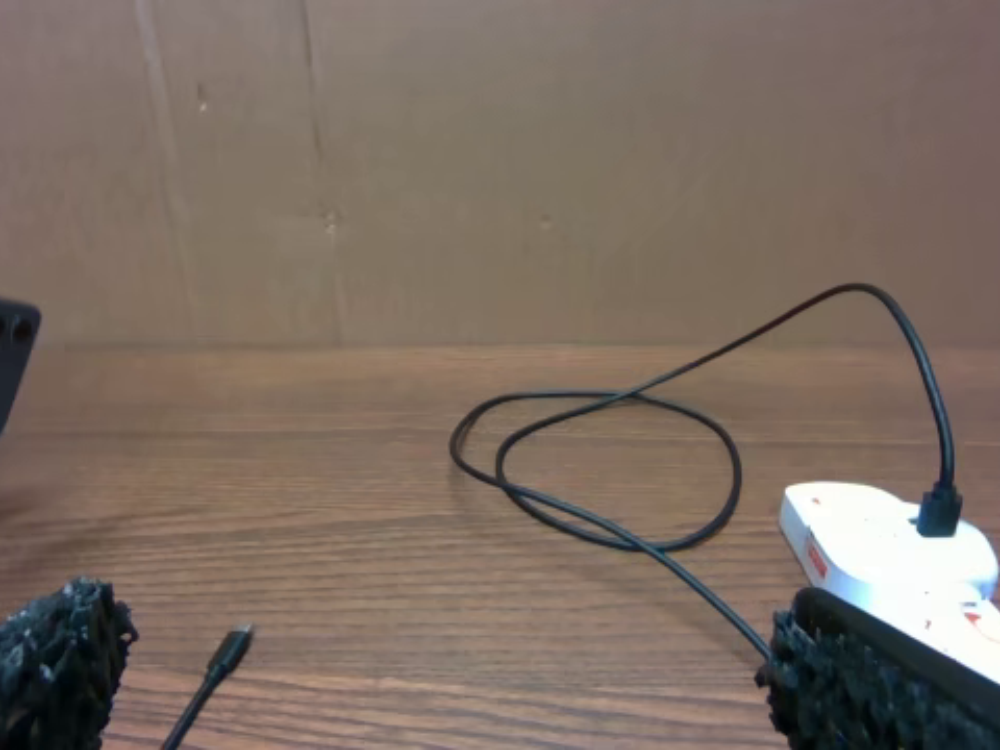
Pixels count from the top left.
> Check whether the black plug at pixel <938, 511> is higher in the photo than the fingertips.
Yes.
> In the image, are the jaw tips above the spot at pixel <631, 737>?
Yes.
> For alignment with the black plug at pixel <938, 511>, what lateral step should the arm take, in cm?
Right by 20.3 centimetres.
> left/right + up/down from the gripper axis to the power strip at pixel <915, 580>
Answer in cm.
Right by 18.2 centimetres, then down by 11.5 centimetres.
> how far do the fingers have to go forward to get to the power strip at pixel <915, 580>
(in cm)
13.8 centimetres.
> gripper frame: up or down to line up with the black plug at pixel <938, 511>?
Down.
